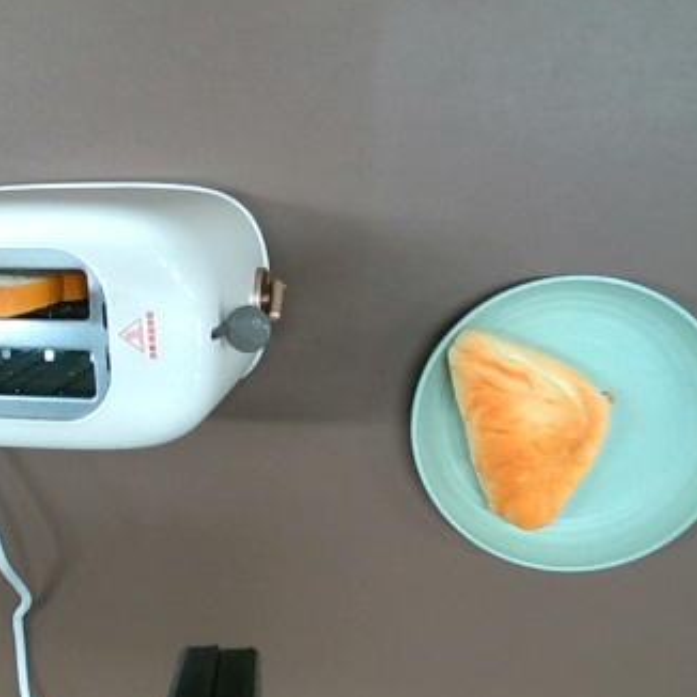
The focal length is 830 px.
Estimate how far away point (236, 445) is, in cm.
59.3
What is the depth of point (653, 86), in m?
0.479
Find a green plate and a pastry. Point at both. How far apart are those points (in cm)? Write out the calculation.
Green plate: pixel (672, 364), depth ≈ 51.3 cm
Pastry: pixel (529, 422), depth ≈ 49.9 cm
Gap in the image plane ≈ 10.1 cm
Depth gap = 51.3 − 49.9 = 1.4 cm
Straight-line distance = √(gap in the image plane² + depth gap²) = √(10.1² + 1.4²) = 10.2 cm
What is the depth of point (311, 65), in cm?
51.1
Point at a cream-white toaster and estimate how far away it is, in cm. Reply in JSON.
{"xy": [54, 319], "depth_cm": 42.2}
